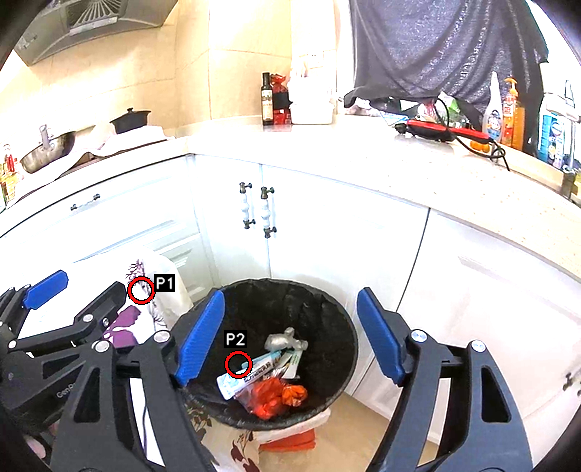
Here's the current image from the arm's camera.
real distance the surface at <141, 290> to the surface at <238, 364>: 22 centimetres
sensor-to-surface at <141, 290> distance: 30 centimetres
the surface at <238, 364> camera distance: 36 centimetres
